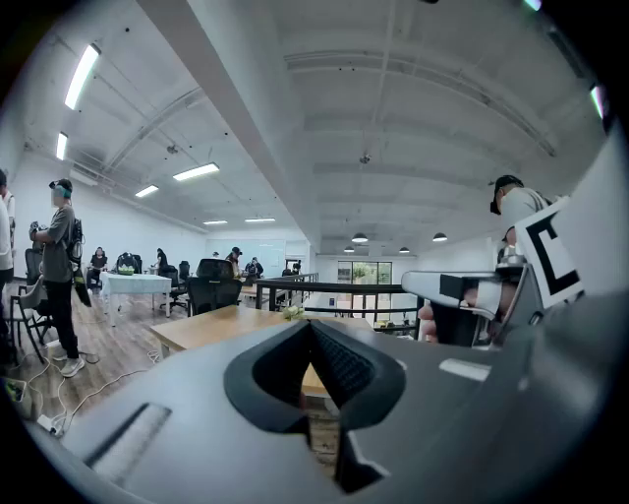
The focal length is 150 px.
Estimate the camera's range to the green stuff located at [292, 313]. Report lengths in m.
1.07 m

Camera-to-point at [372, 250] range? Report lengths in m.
6.83 m

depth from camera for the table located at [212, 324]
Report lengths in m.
0.78 m

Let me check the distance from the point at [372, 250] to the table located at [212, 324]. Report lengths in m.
7.03 m

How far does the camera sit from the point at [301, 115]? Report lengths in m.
2.07 m

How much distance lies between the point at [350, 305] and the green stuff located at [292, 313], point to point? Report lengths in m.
8.43 m

